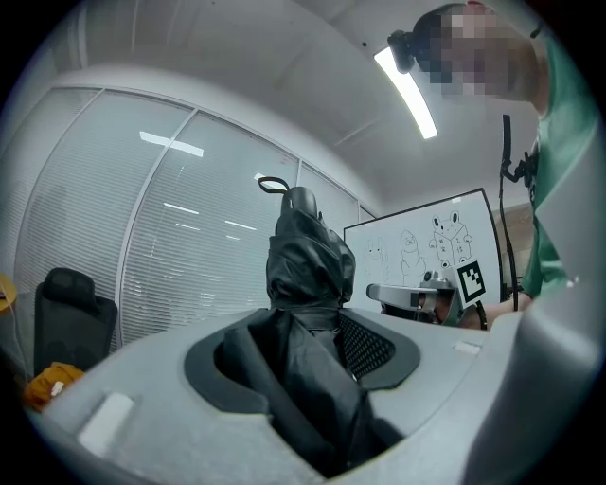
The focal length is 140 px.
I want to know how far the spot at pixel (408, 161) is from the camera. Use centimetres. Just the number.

224.6

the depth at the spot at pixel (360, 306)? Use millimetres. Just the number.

1113

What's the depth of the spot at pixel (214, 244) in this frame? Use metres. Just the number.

0.836

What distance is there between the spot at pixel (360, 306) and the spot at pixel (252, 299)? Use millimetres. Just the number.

879

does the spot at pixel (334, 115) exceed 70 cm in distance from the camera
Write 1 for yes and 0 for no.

1

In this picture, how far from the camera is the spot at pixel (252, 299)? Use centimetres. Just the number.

92.9

